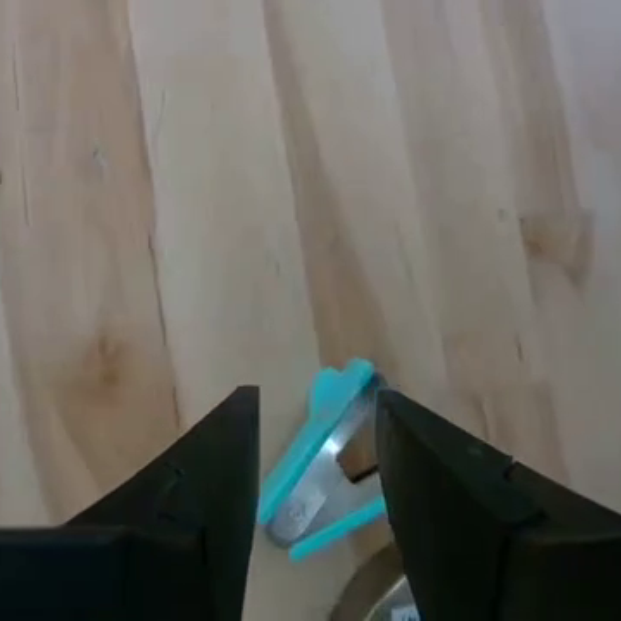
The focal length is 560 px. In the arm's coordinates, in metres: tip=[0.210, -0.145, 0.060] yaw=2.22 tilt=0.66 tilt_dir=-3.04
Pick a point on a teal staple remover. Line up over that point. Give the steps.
Teal staple remover: at (319, 470)
Where the gripper would land: (231, 418)
Gap right in the picture ≈ 0.024 m
Gap up in the picture ≈ -0.015 m
Picture right, in the arm's axes = (cos(yaw), sin(yaw)) = (cos(2.22), sin(2.22)) = (-0.605, 0.797)
Picture up, in the arm's axes = (-sin(yaw), cos(yaw)) = (-0.797, -0.605)
Move = gap right · picture right + gap up · picture up = 0.024 · (-0.605, 0.797) + (-0.015) · (-0.797, -0.605) = (-0.003, 0.028) m
Goal = tip + move = (0.210, -0.145) + (-0.003, 0.028) = (0.207, -0.117) m
Distance to move = √((-0.003)² + 0.028²) = 0.028 m
Lined up already (within 0.02 m)? 0.028 ≥ 0.02, so no
